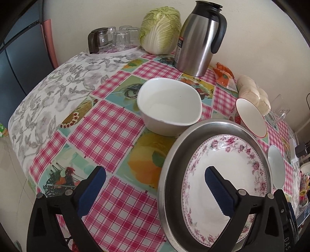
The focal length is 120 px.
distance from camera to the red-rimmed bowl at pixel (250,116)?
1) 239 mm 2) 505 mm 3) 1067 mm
1
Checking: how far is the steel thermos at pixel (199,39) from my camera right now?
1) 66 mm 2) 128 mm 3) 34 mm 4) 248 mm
4
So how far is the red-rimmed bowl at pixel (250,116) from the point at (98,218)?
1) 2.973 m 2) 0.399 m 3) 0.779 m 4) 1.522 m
2
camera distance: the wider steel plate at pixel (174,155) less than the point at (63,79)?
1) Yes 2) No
1
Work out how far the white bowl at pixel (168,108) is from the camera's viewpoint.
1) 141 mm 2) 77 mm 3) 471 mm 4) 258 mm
4
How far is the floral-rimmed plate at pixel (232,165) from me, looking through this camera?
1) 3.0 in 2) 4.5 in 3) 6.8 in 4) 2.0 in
3
